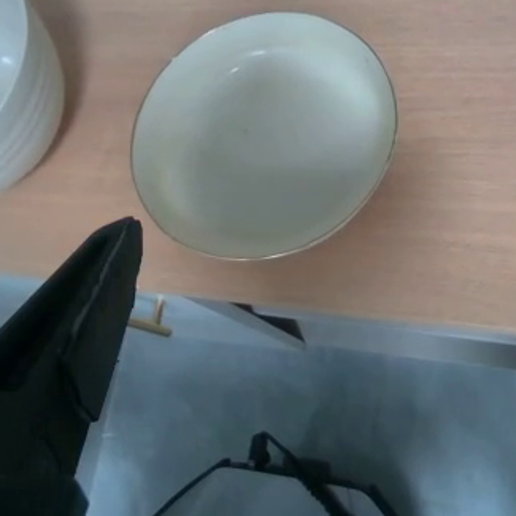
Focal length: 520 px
- What would you say the width of the shallow bowl @ (262,135) is?
- 14.3 centimeters
- distance from camera to the shallow bowl @ (262,135)?
- 29.1 centimeters
